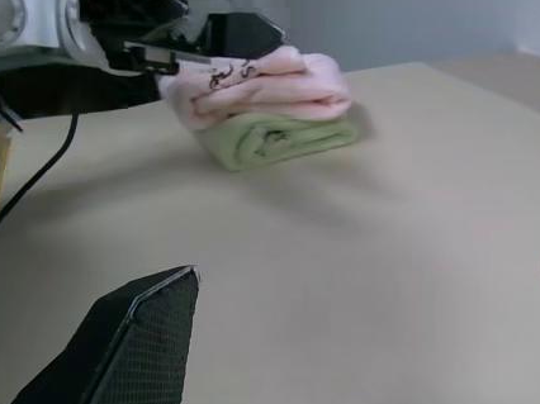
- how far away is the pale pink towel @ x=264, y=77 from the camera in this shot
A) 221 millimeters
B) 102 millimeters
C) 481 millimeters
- C
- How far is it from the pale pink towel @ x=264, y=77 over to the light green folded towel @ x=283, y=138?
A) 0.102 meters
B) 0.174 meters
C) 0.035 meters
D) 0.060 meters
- D
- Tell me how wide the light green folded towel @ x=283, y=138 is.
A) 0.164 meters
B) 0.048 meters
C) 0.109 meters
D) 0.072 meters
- B
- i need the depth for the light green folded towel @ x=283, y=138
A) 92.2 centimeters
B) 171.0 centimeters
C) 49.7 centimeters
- C
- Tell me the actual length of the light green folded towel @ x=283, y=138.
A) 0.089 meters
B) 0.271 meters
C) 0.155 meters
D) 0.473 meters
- C
